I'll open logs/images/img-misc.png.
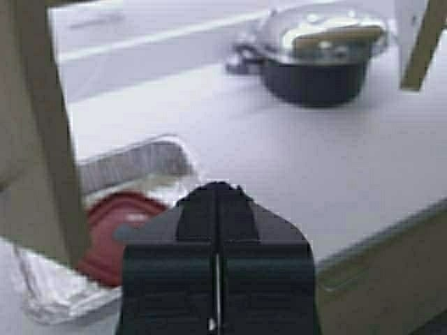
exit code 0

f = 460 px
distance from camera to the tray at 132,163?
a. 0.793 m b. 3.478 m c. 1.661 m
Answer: a. 0.793 m
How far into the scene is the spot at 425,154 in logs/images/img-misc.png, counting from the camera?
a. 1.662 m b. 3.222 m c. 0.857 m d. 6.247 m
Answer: c. 0.857 m
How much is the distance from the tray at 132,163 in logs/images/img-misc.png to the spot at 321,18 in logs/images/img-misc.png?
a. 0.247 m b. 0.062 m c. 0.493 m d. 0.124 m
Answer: c. 0.493 m
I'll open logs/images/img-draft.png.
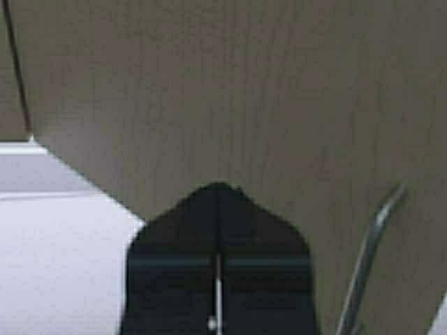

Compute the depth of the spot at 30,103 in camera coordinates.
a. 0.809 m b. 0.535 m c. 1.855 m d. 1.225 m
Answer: b. 0.535 m
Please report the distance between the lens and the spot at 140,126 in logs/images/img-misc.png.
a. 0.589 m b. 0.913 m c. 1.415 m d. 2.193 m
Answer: b. 0.913 m
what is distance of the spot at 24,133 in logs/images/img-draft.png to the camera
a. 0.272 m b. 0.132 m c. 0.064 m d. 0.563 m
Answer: d. 0.563 m
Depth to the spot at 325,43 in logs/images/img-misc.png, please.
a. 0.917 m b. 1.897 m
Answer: a. 0.917 m
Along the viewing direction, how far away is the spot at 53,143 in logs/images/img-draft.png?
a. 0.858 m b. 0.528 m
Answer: b. 0.528 m
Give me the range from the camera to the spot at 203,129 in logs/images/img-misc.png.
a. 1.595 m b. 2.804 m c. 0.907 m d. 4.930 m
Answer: c. 0.907 m
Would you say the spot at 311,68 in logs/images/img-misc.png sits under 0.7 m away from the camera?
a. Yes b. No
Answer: b. No
